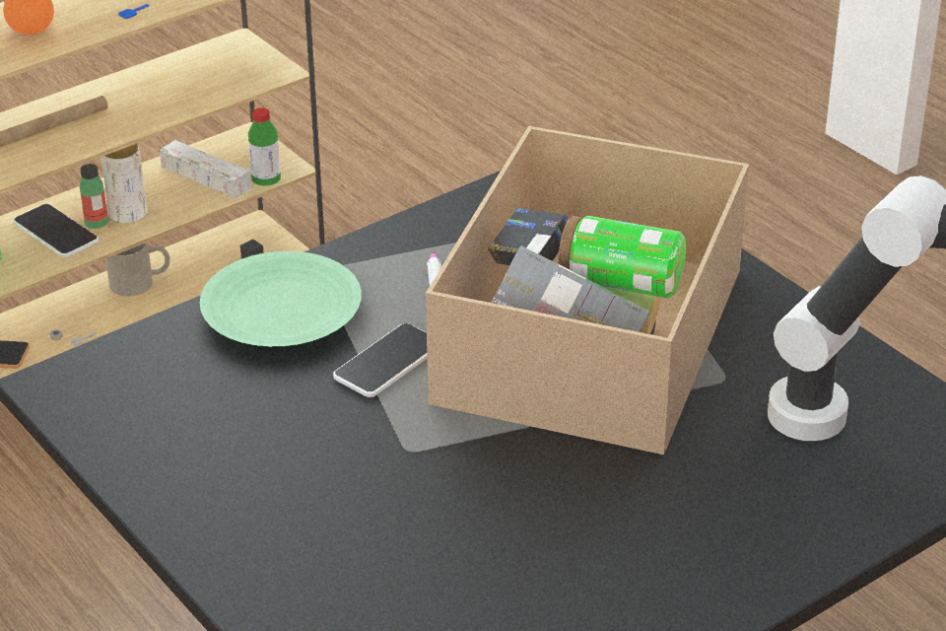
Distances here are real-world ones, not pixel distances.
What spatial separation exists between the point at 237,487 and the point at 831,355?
2.337 ft

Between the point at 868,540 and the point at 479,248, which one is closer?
the point at 868,540

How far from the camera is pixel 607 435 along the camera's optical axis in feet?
7.94

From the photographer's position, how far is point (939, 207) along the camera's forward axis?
2.21 metres

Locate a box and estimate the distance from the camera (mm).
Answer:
[528, 235], 2514 mm

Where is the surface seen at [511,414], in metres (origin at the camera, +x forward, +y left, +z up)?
(2.452, -0.047, -0.121)

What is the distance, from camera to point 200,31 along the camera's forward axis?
456.0 centimetres

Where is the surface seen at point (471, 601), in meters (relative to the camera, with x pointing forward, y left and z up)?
(2.214, 0.002, -0.315)

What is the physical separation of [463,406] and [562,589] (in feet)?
1.07

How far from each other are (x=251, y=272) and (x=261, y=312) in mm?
80

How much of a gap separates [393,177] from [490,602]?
6.396 ft

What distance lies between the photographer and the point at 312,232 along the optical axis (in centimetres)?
390.7

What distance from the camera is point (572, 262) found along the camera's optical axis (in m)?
2.46

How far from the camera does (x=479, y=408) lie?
8.085 ft

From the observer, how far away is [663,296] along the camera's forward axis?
2.45m

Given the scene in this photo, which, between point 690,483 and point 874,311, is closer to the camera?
point 690,483

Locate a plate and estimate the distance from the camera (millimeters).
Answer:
[280, 299], 2660 millimeters

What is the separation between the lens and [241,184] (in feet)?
11.89
